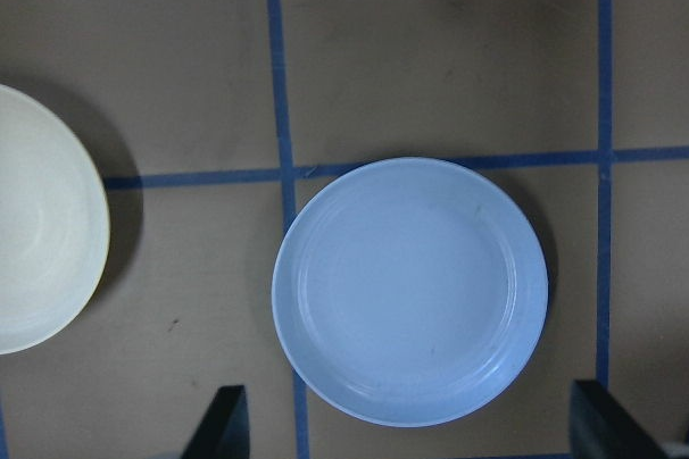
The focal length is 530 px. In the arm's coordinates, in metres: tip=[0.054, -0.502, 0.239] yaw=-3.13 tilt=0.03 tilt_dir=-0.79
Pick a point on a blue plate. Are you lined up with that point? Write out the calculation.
Blue plate: at (411, 283)
Where the gripper would land: (390, 256)
Error right in the image ≈ 0.016 m
Error up in the image ≈ -0.021 m
Image right, in the arm's axes = (cos(yaw), sin(yaw)) = (cos(-3.13), sin(-3.13)) = (-1.000, -0.012)
Image up, in the arm's axes = (-sin(yaw), cos(yaw)) = (0.012, -1.000)
Move = error right × image right + error up × image up = 0.016 × (-1.000, -0.012) + (-0.021) × (0.012, -1.000) = (-0.016, 0.021) m
Goal = tip + move = (0.054, -0.502) + (-0.016, 0.021) = (0.038, -0.481) m
Distance to move = √((-0.016)² + 0.021²) = 0.026 m
Lined up (within 0.02 m)? 0.026 ≥ 0.02, so no
